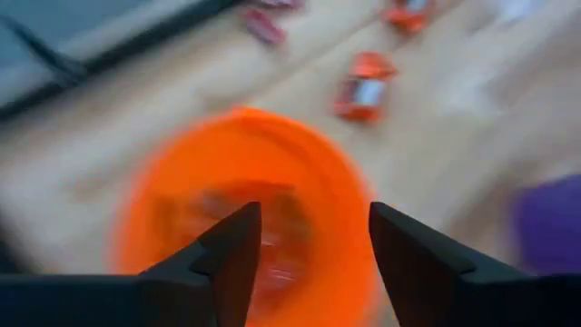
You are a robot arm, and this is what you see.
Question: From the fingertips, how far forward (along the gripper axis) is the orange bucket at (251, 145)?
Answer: 97 mm

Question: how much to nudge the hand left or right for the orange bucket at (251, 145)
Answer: left: 39 mm

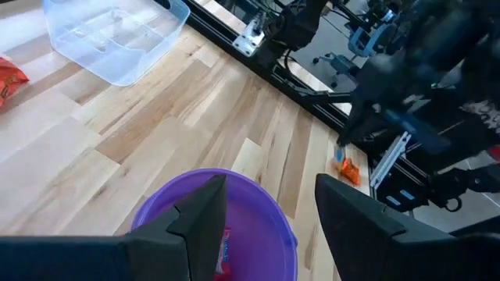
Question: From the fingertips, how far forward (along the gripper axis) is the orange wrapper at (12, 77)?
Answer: 209 mm

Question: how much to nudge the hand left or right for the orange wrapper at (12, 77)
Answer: left: 295 mm

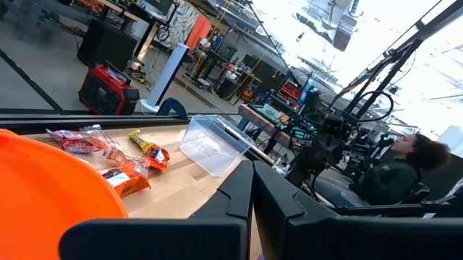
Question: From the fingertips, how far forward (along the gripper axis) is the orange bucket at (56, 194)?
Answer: 49 mm

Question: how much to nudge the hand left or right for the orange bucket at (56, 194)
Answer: left: 142 mm

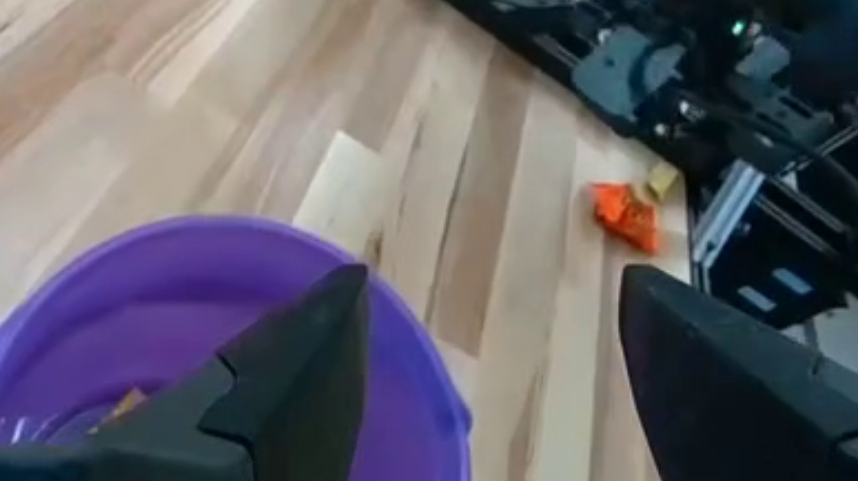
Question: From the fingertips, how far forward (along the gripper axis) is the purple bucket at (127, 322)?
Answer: 127 mm

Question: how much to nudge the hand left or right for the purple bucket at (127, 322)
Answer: left: 122 mm

